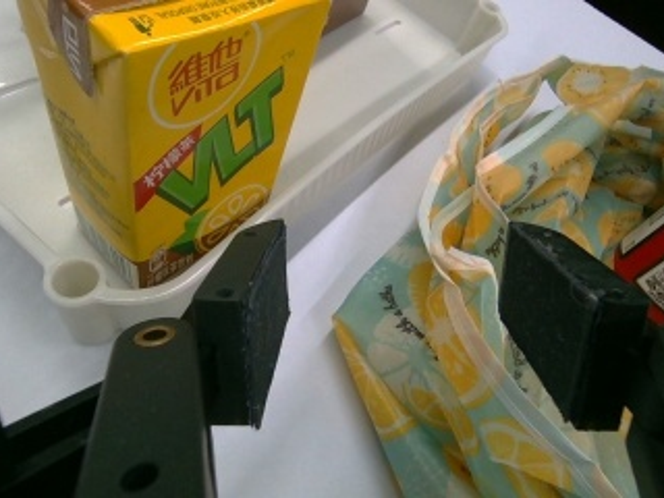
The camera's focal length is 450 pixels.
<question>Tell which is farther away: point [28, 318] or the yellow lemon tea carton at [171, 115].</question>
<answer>Point [28, 318].</answer>
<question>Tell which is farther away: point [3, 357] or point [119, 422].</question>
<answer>Point [3, 357].</answer>
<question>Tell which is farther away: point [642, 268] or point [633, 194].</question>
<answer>Point [633, 194].</answer>
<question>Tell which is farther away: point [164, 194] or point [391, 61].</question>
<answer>Point [391, 61].</answer>
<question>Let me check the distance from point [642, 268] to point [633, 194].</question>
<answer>9.1 centimetres.</answer>
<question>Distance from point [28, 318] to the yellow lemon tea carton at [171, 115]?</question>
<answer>10.1 centimetres.</answer>
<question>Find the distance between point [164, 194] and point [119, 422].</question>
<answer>9.3 centimetres.</answer>
